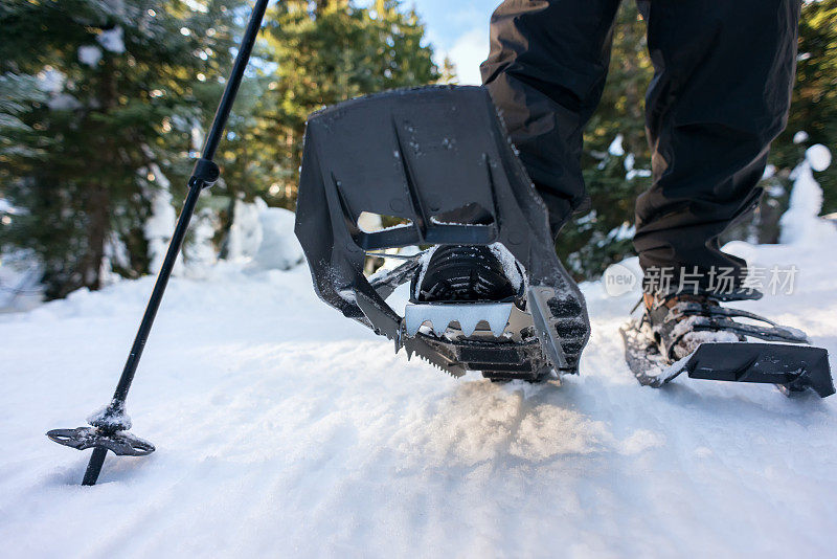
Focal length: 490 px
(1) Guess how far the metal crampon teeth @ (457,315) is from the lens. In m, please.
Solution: 0.426 meters or so.
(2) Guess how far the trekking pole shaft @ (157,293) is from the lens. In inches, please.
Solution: I'd estimate 19.8 inches.
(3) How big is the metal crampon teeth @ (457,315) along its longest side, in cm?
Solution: It's about 9.2 centimeters long.
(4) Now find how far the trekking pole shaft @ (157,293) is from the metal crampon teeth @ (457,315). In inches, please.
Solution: Roughly 12.2 inches.
